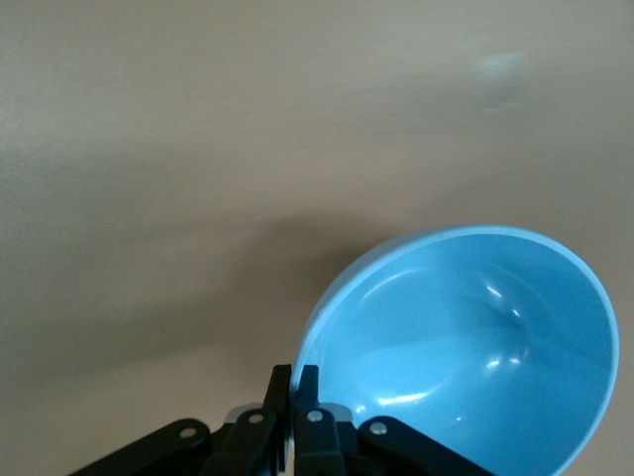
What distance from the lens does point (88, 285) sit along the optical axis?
0.711 feet

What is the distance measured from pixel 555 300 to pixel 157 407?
9.39 inches

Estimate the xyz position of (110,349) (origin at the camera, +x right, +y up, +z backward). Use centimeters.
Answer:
(-12.7, -6.5, -23.1)

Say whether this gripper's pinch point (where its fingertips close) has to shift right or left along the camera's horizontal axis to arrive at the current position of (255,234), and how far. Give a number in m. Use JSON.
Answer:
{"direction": "left", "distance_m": 0.028}

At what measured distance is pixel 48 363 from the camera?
0.227m

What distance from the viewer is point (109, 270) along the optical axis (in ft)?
0.709

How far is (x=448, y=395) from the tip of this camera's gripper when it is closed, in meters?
0.078

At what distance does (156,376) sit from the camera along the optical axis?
0.242m

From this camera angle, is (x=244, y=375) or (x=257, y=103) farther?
(x=244, y=375)

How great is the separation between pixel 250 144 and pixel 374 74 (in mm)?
78

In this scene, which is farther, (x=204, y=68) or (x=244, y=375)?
(x=244, y=375)

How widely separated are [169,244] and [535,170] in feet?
0.755

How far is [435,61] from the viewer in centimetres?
21.3

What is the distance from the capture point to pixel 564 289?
0.153 m

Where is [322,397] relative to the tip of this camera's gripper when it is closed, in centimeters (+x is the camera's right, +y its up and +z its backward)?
(1.1, -0.8, -0.9)

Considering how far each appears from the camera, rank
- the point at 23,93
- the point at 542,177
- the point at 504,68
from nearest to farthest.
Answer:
the point at 23,93
the point at 504,68
the point at 542,177

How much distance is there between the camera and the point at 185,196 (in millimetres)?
211

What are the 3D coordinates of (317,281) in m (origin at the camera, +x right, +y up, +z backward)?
(-0.002, -0.024, -0.240)

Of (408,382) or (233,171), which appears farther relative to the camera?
(233,171)

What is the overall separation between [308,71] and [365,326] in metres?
0.135

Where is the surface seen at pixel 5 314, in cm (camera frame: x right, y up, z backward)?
(-17.7, -4.1, -21.4)

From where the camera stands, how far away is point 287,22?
0.194m

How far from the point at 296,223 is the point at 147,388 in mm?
143

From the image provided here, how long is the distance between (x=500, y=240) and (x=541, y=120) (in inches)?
5.05

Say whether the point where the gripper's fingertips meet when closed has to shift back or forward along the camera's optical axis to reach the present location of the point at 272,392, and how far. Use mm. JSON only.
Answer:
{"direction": "back", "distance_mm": 27}

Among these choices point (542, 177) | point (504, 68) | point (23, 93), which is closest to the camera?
point (23, 93)

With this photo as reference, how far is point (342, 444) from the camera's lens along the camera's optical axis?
0.109 m
